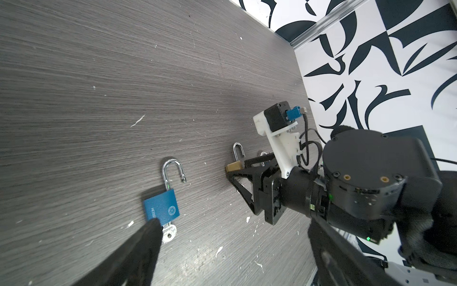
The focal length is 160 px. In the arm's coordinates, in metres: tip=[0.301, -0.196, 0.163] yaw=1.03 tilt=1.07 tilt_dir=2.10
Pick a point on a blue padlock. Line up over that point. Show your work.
Blue padlock: at (162, 206)
Where the gripper would land: (151, 220)
Gap right in the picture ≈ 0.006 m
Gap up in the picture ≈ 0.014 m
Picture right, in the arm's axes = (cos(yaw), sin(yaw)) = (cos(1.03), sin(1.03)) = (0.515, 0.857)
Picture up, in the arm's axes = (-sin(yaw), cos(yaw)) = (-0.857, 0.515)
Move = gap right * picture right + gap up * picture up = 0.006 * (0.515, 0.857) + 0.014 * (-0.857, 0.515) = (-0.009, 0.012) m
Target = tip + move = (0.301, -0.196) + (-0.009, 0.012) = (0.292, -0.184) m
Distance to move = sqrt((-0.009)^2 + 0.012^2) = 0.015 m
Lined up already (within 0.02 m)? 0.015 < 0.02, so yes
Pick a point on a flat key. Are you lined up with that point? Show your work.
Flat key: at (169, 232)
Where the gripper would land: (151, 220)
Gap right in the picture ≈ 0.022 m
Gap up in the picture ≈ -0.014 m
Picture right, in the arm's axes = (cos(yaw), sin(yaw)) = (cos(1.03), sin(1.03)) = (0.515, 0.857)
Picture up, in the arm's axes = (-sin(yaw), cos(yaw)) = (-0.857, 0.515)
Move = gap right * picture right + gap up * picture up = 0.022 * (0.515, 0.857) + (-0.014) * (-0.857, 0.515) = (0.023, 0.012) m
Target = tip + move = (0.301, -0.196) + (0.023, 0.012) = (0.324, -0.184) m
Distance to move = sqrt(0.023^2 + 0.012^2) = 0.026 m
Lined up (within 0.02 m)? 0.026 >= 0.02, so no
